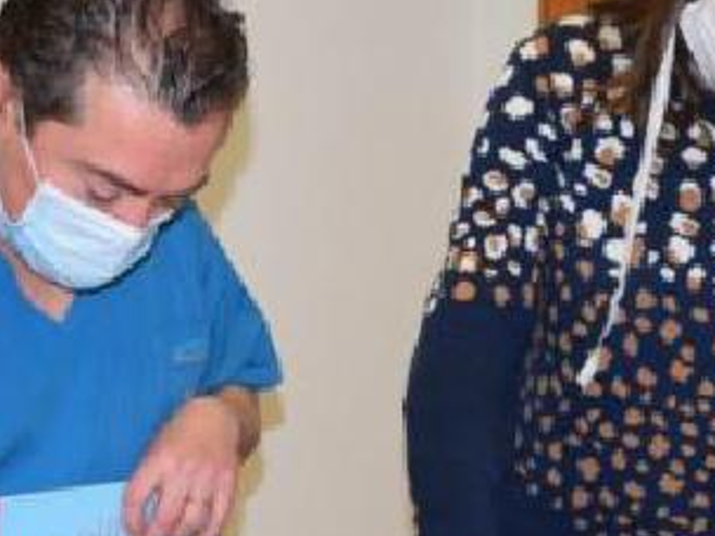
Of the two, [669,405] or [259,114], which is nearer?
[669,405]

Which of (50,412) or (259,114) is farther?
(259,114)

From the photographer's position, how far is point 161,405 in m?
1.36

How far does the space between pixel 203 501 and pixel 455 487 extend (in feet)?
0.62

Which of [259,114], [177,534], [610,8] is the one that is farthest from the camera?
[259,114]

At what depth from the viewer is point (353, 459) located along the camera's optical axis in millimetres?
3089

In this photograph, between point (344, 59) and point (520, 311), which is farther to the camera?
point (344, 59)

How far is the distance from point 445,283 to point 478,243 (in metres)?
0.04

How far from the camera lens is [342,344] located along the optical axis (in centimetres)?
305

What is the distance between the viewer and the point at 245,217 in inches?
114

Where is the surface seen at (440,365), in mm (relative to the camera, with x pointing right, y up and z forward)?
(61, -71, 1384)

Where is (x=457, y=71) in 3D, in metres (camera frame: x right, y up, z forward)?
(0.17, 0.32, 3.18)

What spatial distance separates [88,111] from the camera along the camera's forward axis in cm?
119

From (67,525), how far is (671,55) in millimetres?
577

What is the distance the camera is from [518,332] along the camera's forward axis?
1.42 m

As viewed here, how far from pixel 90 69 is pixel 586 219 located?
1.39ft

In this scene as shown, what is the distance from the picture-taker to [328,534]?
3.06 metres

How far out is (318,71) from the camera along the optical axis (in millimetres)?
2958

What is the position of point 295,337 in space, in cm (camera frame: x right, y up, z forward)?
(-10, -11, 299)

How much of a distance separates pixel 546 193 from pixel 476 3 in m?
1.80

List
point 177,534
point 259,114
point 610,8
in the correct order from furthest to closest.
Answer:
1. point 259,114
2. point 610,8
3. point 177,534

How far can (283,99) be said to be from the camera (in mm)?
2919

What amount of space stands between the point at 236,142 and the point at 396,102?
1.09 feet
